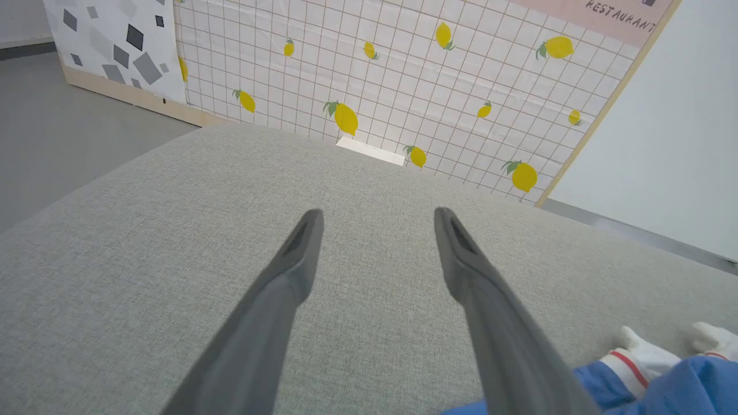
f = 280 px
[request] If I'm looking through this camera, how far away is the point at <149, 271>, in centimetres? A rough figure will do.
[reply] Roughly 19 cm.
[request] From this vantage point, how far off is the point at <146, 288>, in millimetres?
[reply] 179 mm from the camera.
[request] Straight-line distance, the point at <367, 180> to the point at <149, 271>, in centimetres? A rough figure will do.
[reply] Just about 23 cm.
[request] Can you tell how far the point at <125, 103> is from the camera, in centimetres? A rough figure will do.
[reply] 102 cm or so.
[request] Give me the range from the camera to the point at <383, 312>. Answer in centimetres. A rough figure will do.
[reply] 20 cm, roughly.
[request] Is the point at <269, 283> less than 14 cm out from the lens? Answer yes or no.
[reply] Yes
